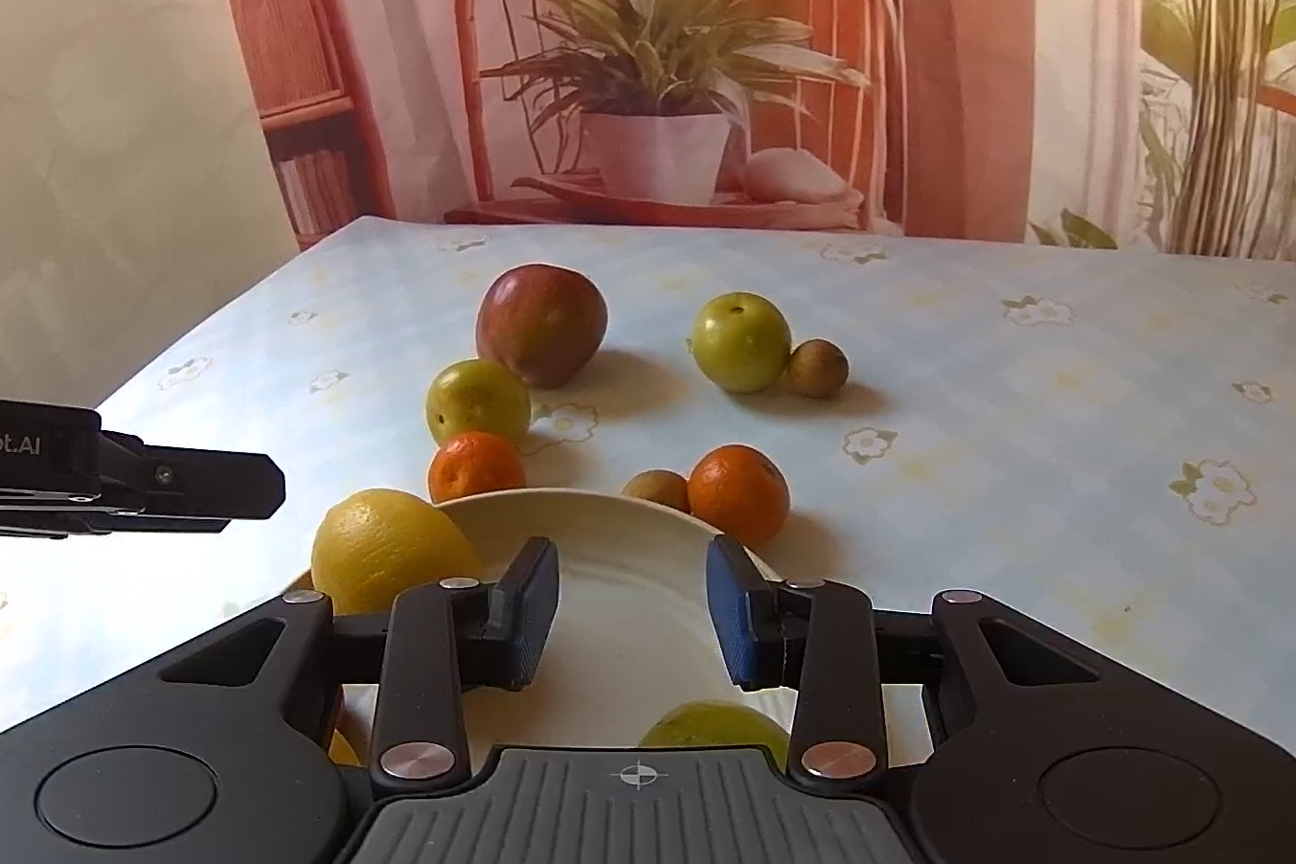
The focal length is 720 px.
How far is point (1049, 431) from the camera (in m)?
0.283
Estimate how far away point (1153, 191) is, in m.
0.465
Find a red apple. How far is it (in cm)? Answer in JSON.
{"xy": [543, 316], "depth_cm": 33.9}
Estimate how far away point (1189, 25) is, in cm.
37.6
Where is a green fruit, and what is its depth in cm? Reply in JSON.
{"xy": [739, 338], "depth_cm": 32.1}
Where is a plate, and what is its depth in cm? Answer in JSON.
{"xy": [633, 649], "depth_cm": 22.1}
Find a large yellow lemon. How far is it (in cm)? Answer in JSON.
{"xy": [383, 541], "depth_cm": 20.7}
